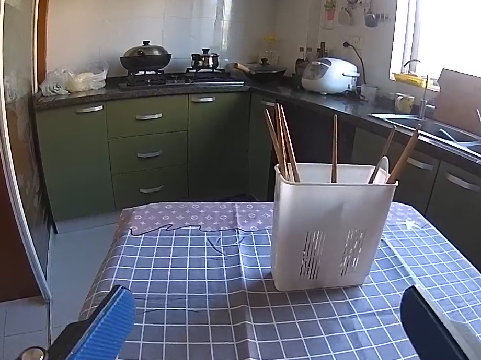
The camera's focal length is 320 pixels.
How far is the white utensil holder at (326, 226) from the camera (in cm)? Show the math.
Real size ≈ 14.1 cm
Opposite edges: (272, 227), (384, 226)
Size in pixels = √((384 − 272)² + (227 − 226)²) = 112 px
Distance from the camera = focal length × real size / size in pixels = 320 × 14.1 / 112 = 40.3 cm
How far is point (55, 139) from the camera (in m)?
1.426
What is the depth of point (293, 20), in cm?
214.2
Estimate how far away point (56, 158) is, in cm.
147.2
